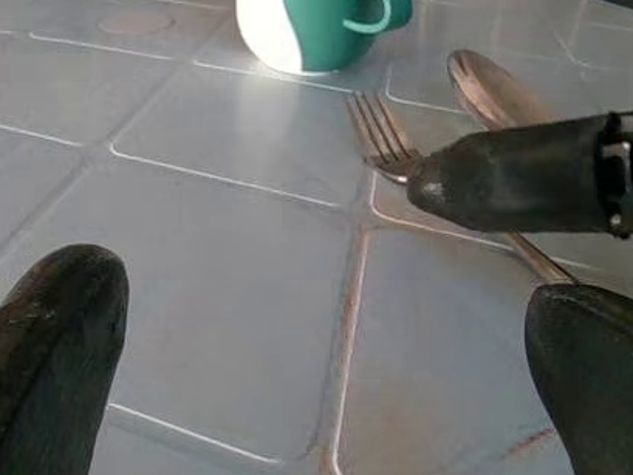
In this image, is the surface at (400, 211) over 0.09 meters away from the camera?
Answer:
Yep.
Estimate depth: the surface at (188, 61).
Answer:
33.6 centimeters.
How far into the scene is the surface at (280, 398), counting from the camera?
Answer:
14.9 centimeters.
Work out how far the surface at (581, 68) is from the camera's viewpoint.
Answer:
37.2 centimeters.
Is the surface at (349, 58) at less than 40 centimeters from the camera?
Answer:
Yep.
